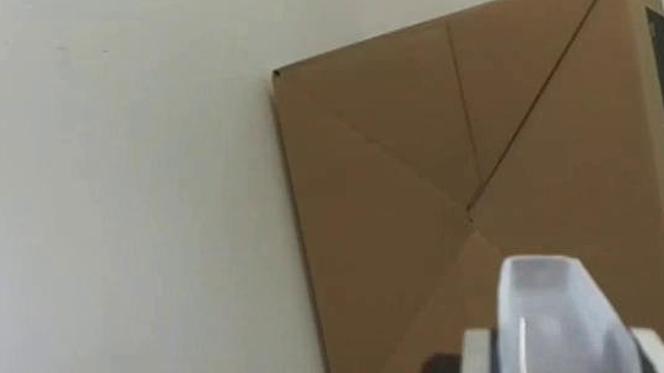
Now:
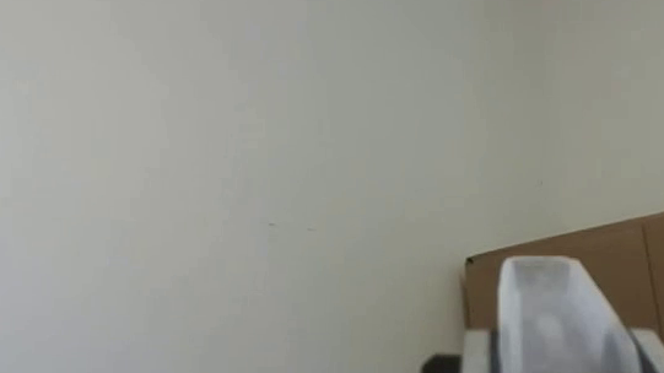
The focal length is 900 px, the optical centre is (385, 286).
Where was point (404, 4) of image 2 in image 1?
out of view
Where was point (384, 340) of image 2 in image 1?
[194, 161]
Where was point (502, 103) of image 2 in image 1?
out of view
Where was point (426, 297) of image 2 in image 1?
[232, 113]
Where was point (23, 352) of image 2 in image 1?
out of view
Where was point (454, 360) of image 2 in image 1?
on the gripper
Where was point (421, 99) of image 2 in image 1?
out of view
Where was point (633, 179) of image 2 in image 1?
out of view
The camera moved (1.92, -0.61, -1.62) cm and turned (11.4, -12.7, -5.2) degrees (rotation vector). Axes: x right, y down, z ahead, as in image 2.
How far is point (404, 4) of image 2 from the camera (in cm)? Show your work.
Match in image 1: out of view, so can't triangulate
Estimated depth: about 115.8 cm
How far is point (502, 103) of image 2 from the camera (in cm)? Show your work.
Match in image 1: out of view, so can't triangulate
Estimated depth: about 133.9 cm
